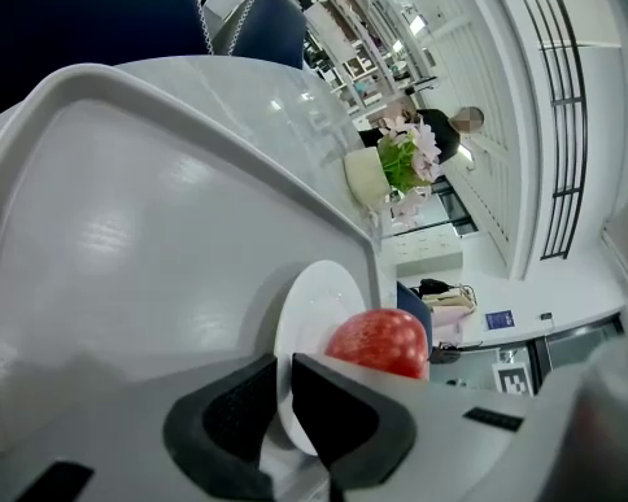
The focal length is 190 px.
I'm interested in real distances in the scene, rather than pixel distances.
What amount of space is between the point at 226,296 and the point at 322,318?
0.248 ft

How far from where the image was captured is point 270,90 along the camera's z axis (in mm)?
236

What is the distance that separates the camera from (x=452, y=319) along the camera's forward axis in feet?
8.89

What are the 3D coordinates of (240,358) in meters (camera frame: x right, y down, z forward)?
(-0.041, 0.062, 0.098)

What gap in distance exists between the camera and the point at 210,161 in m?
0.11

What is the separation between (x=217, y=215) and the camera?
0.11 metres

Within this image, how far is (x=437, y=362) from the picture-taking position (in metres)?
2.36

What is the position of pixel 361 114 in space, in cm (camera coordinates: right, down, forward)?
(59.0, -158.6, 204.8)

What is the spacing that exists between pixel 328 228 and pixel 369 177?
22.4cm

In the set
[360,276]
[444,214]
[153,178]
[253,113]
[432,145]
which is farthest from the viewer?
[444,214]

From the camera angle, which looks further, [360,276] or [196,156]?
[360,276]

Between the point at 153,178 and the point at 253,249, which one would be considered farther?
the point at 253,249

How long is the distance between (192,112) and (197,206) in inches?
2.27

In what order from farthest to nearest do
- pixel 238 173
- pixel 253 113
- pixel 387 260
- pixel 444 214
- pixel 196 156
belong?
pixel 444 214 > pixel 387 260 > pixel 253 113 > pixel 238 173 > pixel 196 156

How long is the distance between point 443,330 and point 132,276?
3760 mm

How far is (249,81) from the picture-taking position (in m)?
0.20

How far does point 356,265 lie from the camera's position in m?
0.29

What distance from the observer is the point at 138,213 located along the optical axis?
0.07 metres

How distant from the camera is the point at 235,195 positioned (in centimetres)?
12.3

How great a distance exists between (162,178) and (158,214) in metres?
0.02

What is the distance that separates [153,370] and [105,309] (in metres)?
0.03

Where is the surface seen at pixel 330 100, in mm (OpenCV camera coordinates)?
(63, -467, 532)

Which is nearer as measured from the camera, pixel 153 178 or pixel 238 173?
pixel 153 178
